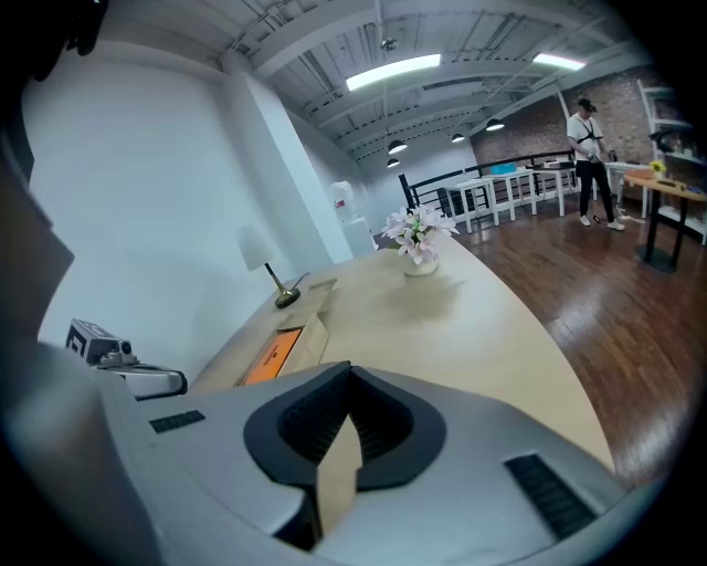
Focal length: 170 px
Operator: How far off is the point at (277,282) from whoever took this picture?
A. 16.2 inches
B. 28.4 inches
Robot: B
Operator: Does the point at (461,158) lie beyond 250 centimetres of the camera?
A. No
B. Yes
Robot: B
